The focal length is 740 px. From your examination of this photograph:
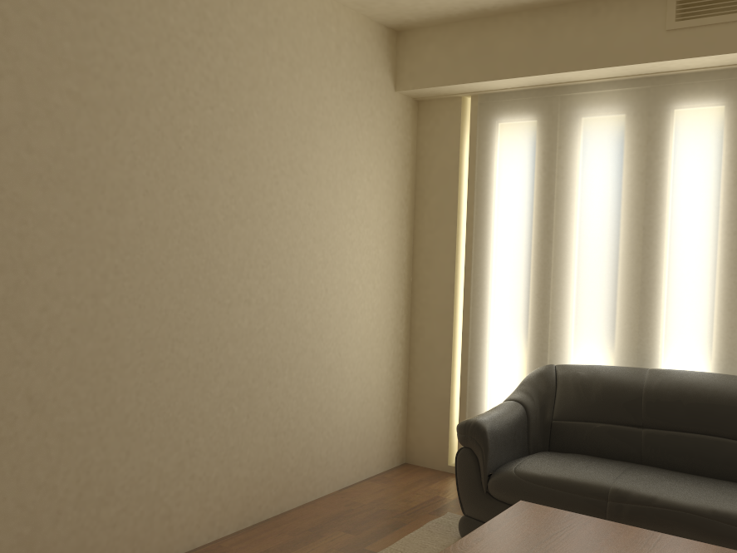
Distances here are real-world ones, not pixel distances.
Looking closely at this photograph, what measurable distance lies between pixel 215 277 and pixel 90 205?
0.78 metres

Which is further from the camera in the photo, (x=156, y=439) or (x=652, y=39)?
(x=652, y=39)

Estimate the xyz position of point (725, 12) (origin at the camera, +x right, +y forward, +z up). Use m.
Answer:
(1.85, 3.81, 1.37)

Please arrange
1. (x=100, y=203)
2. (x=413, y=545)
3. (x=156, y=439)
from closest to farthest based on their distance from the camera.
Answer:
1. (x=100, y=203)
2. (x=156, y=439)
3. (x=413, y=545)

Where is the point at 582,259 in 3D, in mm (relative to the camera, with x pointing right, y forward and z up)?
(1321, 4545, 108)

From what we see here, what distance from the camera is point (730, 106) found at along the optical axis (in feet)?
13.3

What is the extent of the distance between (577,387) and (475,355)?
0.92 meters

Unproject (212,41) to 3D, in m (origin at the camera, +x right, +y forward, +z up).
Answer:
(-0.77, 3.64, 1.16)

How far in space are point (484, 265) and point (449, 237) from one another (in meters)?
0.34

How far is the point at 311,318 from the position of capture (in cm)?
437

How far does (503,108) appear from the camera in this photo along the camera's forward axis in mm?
4841

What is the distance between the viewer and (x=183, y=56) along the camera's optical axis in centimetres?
350

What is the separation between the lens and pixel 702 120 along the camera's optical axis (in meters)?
4.14

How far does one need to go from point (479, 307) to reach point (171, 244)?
88.7 inches

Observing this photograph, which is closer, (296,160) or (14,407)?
(14,407)

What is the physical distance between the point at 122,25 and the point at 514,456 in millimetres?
2918

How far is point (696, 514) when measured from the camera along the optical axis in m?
3.21

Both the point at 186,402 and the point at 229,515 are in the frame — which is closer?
the point at 186,402

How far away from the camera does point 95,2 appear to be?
3106mm

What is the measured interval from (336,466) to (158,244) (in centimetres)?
197

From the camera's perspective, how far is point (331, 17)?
439cm

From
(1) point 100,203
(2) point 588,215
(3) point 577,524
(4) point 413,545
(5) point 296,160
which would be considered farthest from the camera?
(2) point 588,215

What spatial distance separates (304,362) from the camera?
14.2 ft
